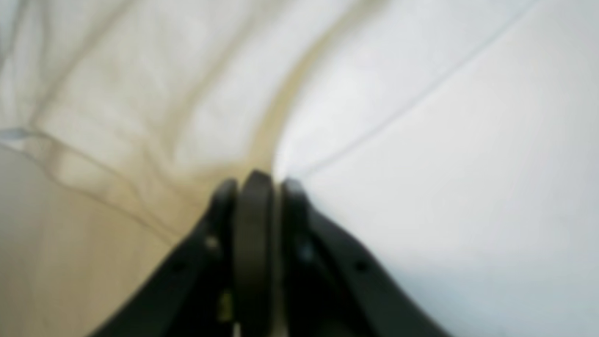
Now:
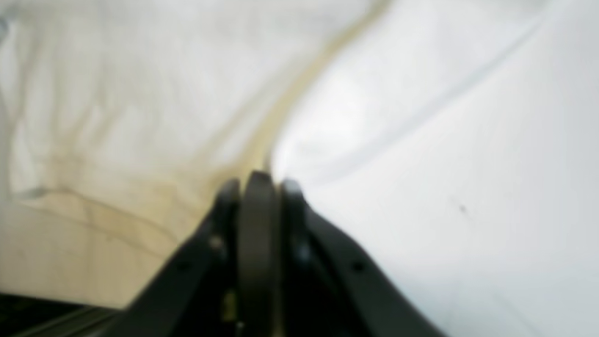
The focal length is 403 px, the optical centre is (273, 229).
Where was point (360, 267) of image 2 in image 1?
on the gripper
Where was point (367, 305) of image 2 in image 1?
on the gripper
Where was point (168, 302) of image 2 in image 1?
on the gripper
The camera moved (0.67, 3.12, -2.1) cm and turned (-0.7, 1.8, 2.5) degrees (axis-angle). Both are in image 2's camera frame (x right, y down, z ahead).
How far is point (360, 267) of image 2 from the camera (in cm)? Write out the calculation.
In image 1: it moves with the camera, so can't triangulate
Estimated depth: about 8.2 cm
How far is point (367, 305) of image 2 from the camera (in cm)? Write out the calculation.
In image 1: it moves with the camera, so can't triangulate
Estimated depth: about 7.1 cm
